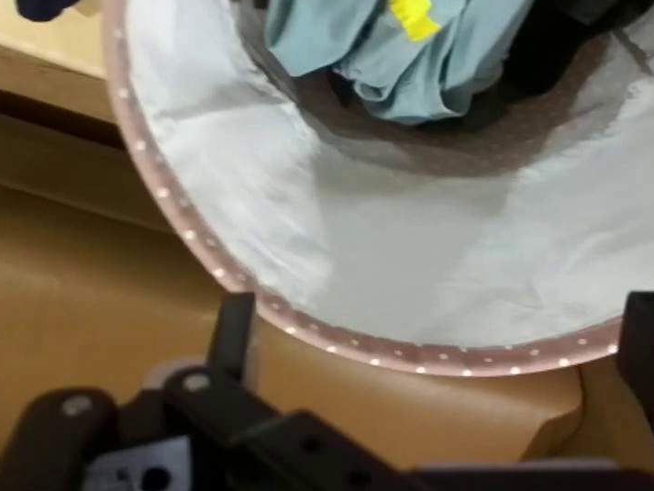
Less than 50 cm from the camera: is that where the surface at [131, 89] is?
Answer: Yes.
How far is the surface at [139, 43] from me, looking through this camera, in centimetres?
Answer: 31.1
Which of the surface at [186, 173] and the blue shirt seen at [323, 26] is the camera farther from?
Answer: blue shirt seen at [323, 26]
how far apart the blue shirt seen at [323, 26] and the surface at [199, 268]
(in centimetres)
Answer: 61.9
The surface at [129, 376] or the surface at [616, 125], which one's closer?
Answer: surface at [616, 125]
